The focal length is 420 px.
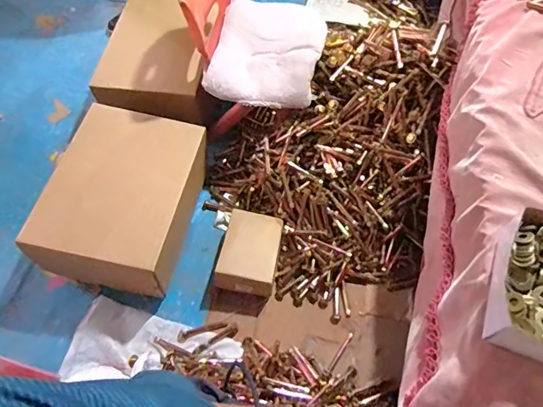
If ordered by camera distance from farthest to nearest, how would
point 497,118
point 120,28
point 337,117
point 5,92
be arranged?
point 5,92, point 120,28, point 337,117, point 497,118

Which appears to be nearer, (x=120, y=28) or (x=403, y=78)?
(x=403, y=78)

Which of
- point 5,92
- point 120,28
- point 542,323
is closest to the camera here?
point 542,323

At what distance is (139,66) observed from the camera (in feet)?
3.747

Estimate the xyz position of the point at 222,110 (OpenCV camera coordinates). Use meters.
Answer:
(-0.134, -0.255, 1.144)

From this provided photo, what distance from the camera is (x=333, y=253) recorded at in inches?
40.95

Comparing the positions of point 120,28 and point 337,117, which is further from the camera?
point 120,28

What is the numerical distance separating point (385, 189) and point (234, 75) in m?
0.464

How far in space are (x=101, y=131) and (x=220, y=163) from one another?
33.5cm

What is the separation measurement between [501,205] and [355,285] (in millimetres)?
493

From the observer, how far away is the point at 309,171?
105.4 cm

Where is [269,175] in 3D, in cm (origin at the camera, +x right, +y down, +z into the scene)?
(-0.5, -7.3, 107.0)

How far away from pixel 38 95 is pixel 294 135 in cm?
85.1

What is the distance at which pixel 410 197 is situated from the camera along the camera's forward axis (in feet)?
3.371

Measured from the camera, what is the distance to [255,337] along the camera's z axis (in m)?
0.985

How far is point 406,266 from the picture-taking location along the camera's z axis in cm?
104.8

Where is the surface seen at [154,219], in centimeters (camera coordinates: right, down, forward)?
(-25.0, 3.4, 90.7)

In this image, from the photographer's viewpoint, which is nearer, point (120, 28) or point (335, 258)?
point (335, 258)

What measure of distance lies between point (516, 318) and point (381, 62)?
26.60 inches

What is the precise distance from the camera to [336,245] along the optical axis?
104.7 cm

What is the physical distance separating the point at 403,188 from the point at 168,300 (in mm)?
631

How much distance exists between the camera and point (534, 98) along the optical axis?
0.707 m

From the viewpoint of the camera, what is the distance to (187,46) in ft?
3.739
